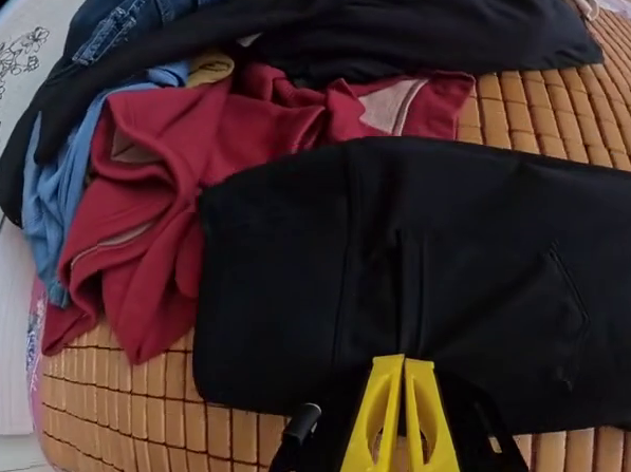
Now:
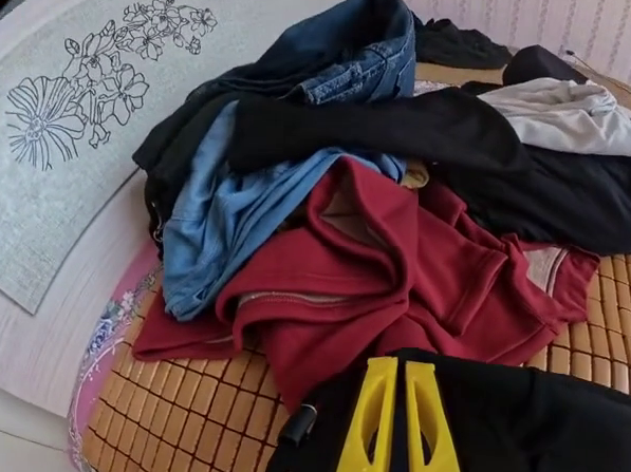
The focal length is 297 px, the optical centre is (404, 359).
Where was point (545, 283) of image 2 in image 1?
[392, 123]
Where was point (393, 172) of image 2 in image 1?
[171, 80]
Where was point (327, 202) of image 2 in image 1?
[109, 144]
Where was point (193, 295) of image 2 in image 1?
[57, 281]
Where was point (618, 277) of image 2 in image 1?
[510, 97]
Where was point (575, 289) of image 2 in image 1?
[437, 120]
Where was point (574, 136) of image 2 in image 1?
out of view
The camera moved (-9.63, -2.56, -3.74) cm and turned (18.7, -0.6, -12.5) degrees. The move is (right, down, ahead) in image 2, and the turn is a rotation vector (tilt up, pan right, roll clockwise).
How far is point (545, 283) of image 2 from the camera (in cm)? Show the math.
Match in image 1: (392, 123)
Lens distortion: too large to triangulate
Depth ≈ 22.4 cm
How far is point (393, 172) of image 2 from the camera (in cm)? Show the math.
Match in image 1: (171, 80)
Lens distortion: too large to triangulate
Depth ≈ 18.5 cm
